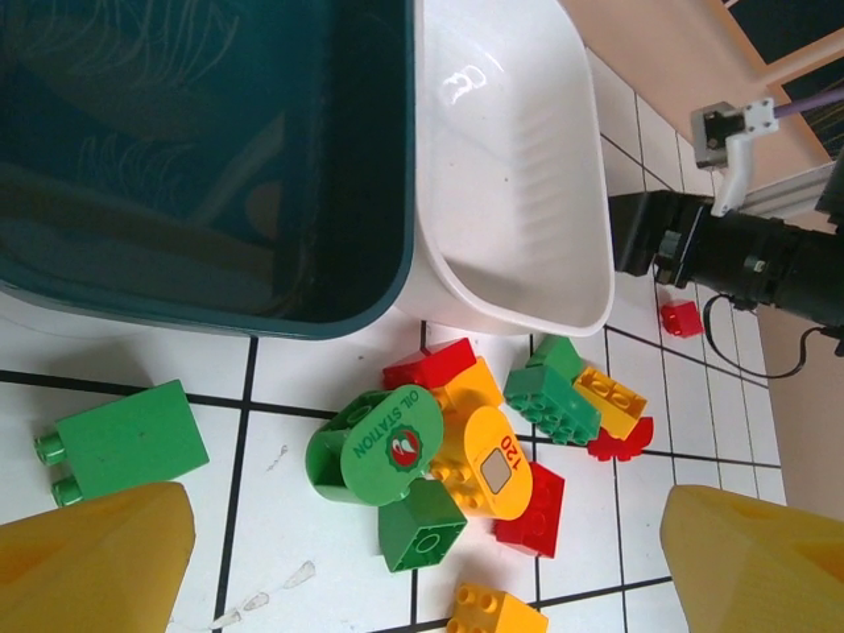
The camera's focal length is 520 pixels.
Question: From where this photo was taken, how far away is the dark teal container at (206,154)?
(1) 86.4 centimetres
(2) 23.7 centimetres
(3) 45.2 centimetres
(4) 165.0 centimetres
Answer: (2) 23.7 centimetres

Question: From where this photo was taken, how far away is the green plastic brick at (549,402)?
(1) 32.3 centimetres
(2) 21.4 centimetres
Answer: (1) 32.3 centimetres

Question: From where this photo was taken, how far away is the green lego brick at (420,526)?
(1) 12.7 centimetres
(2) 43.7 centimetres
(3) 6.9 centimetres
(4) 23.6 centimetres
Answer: (4) 23.6 centimetres

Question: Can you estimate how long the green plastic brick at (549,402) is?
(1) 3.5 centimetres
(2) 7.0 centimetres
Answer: (2) 7.0 centimetres

